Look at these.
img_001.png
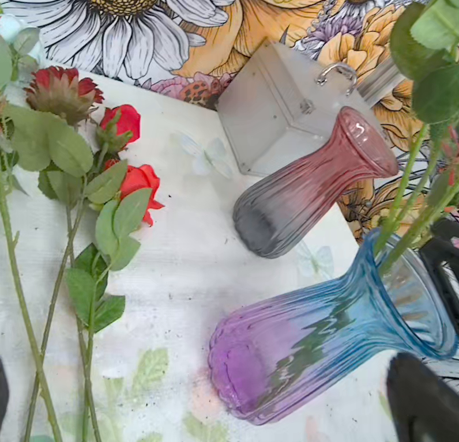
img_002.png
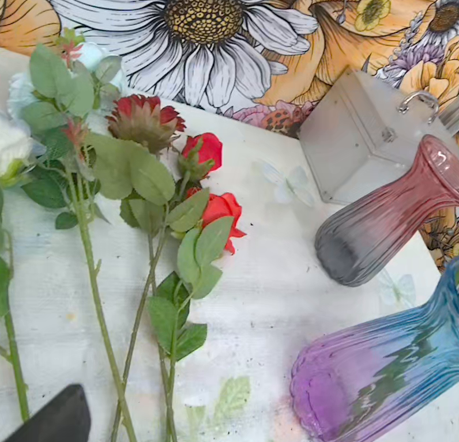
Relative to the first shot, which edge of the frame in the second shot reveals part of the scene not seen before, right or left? left
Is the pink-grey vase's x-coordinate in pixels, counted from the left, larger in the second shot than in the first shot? yes
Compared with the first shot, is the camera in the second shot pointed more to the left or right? left
